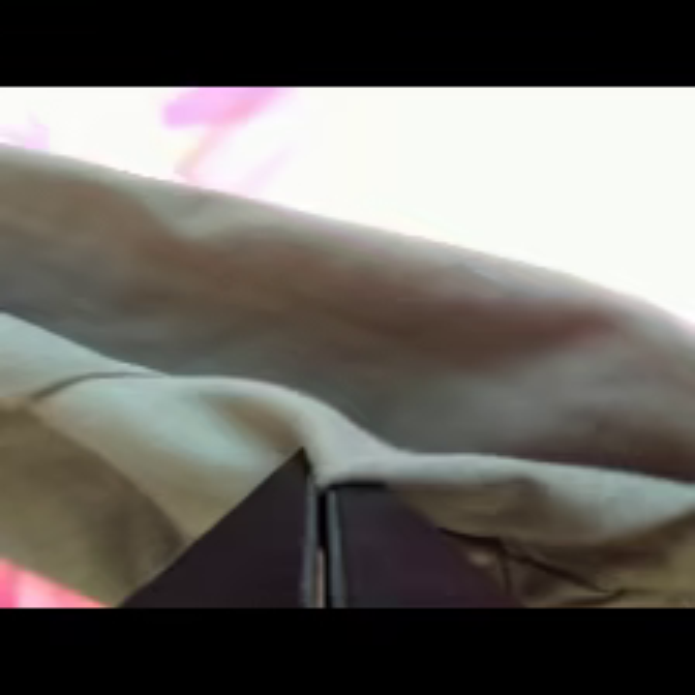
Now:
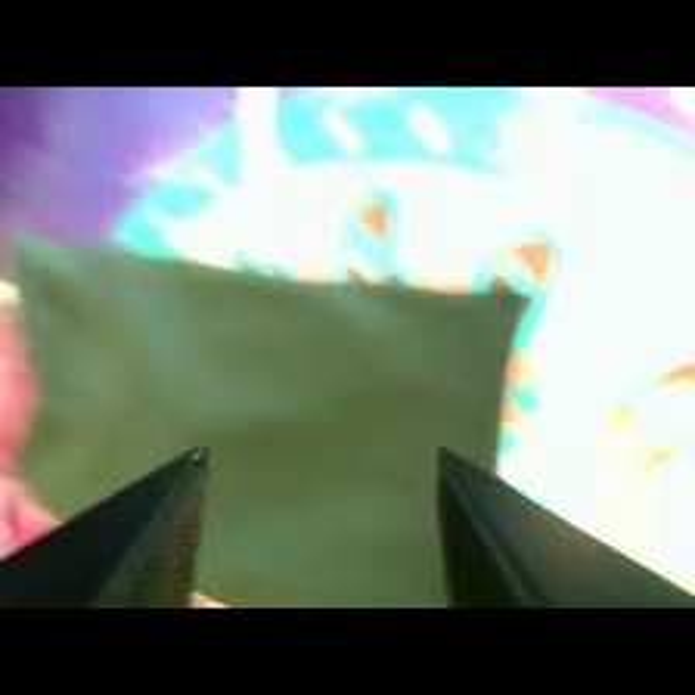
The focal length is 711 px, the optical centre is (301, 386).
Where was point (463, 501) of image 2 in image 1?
on the gripper
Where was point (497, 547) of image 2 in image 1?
on the gripper
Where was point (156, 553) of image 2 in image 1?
on the gripper
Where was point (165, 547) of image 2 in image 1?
on the gripper
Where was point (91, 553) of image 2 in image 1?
on the gripper
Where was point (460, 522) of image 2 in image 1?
on the gripper
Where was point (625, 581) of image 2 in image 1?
on the gripper
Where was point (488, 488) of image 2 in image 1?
on the gripper
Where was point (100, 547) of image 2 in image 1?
on the gripper
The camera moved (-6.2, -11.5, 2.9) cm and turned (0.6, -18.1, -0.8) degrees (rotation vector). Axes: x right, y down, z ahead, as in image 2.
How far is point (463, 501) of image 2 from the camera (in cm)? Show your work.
Match in image 1: it moves with the camera, so can't triangulate
Estimated depth ~ 14.3 cm
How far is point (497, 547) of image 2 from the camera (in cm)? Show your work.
Match in image 1: it moves with the camera, so can't triangulate
Estimated depth ~ 12.6 cm
